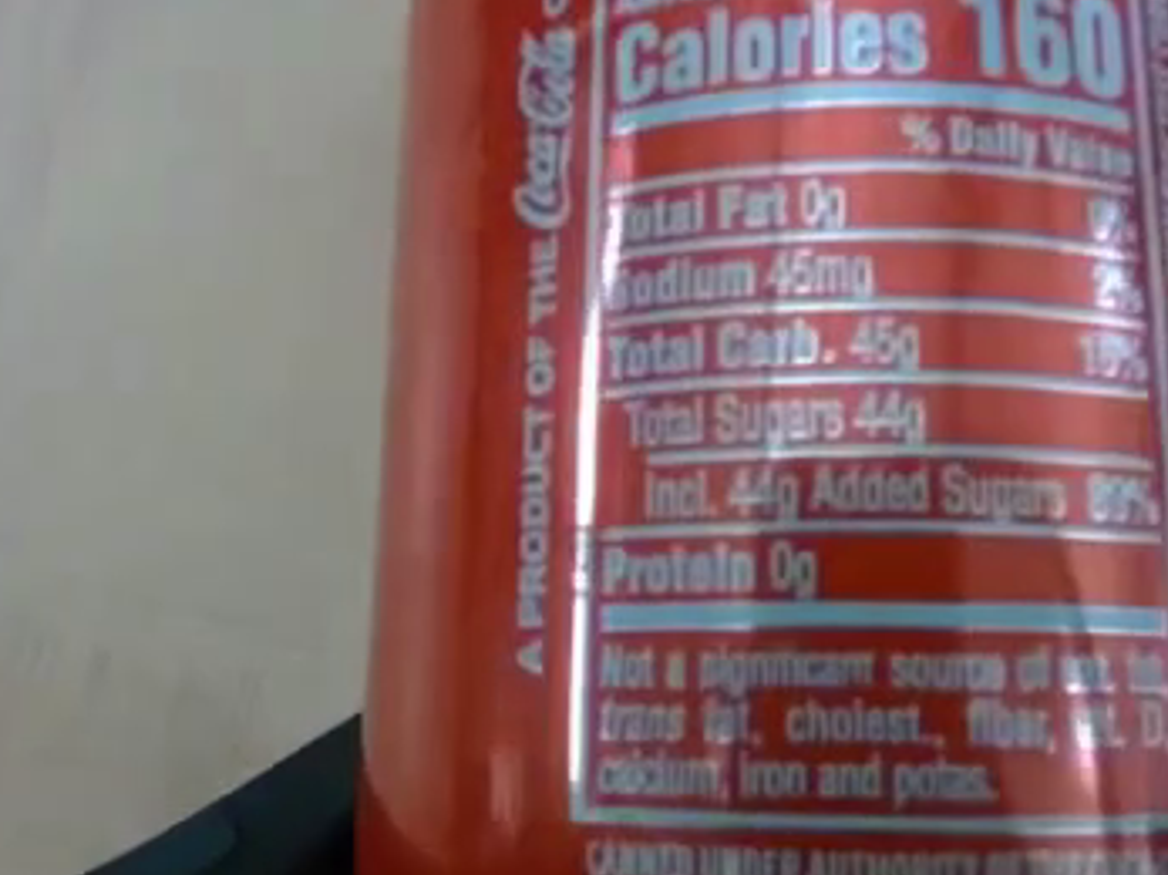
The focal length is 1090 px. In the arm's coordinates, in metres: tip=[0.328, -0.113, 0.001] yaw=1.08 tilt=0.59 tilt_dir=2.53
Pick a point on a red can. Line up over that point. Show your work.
Red can: pixel (856, 836)
Going straight down, the gripper lands at: (760, 713)
Gap right in the picture ≈ -0.004 m
Gap up in the picture ≈ -0.009 m
Picture right, in the arm's axes = (cos(yaw), sin(yaw)) = (cos(1.08), sin(1.08)) = (0.471, 0.882)
Picture up, in the arm's axes = (-sin(yaw), cos(yaw)) = (-0.882, 0.471)
Move = gap right · picture right + gap up · picture up = -0.004 · (0.471, 0.882) + (-0.009) · (-0.882, 0.471) = (0.006, -0.008) m
New position = tip + move = (0.328, -0.113) + (0.006, -0.008) = (0.334, -0.121) m
Length of the move = √(0.006² + (-0.008)²) = 0.010 m
Lined up before moving (within 0.02 m)? 0.010 < 0.02, so yes
